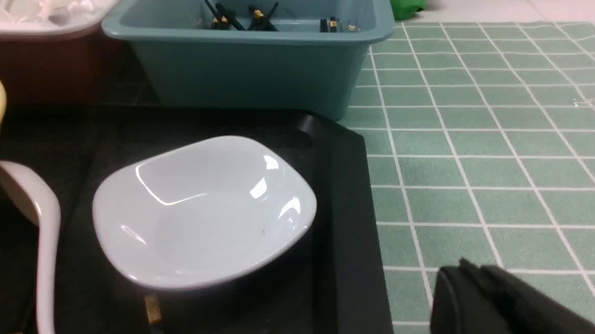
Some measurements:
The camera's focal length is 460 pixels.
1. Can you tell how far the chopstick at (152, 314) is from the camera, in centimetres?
25.5
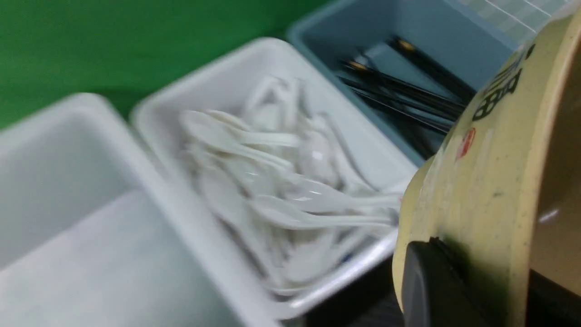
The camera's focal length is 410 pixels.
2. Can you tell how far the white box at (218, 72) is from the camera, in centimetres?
55.5
